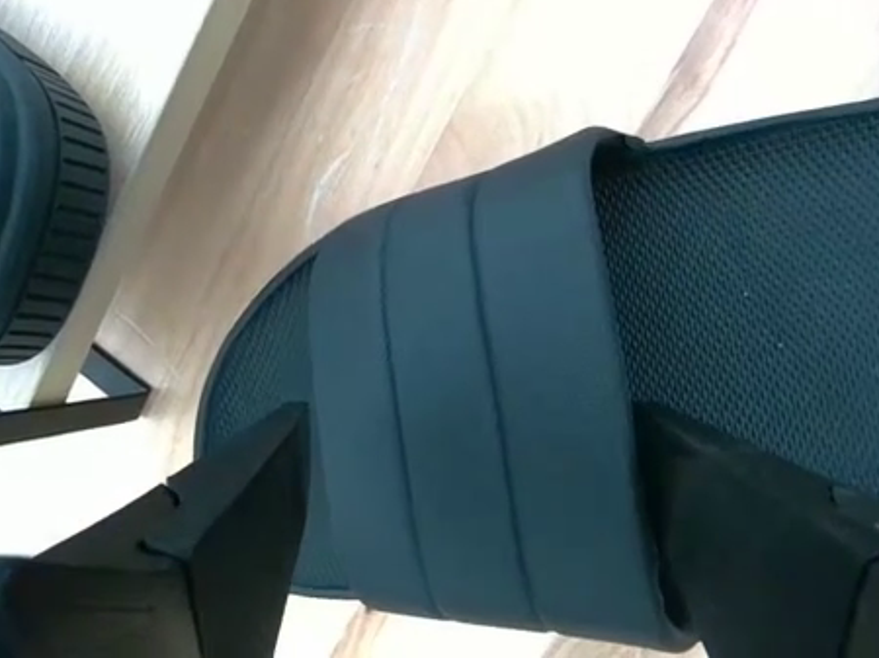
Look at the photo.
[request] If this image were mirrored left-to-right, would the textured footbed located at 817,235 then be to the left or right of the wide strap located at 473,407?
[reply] left
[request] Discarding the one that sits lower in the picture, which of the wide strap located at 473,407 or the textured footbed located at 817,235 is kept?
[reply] the textured footbed
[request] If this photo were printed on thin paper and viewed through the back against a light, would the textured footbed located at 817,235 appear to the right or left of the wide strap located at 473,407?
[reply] left
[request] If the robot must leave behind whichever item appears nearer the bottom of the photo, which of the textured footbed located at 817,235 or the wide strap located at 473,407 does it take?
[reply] the textured footbed
